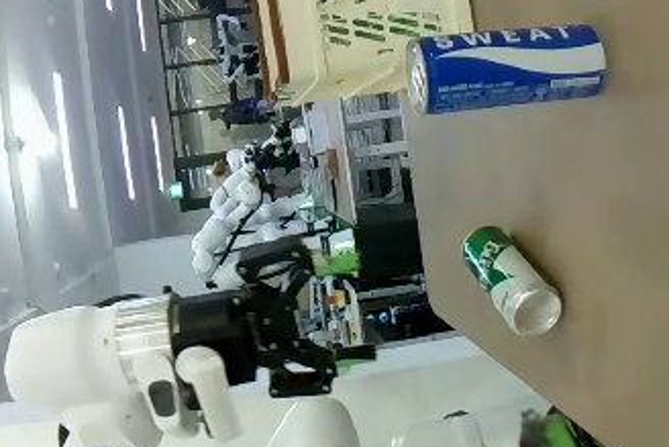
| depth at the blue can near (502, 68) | 46 cm |
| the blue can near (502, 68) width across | 5 cm |
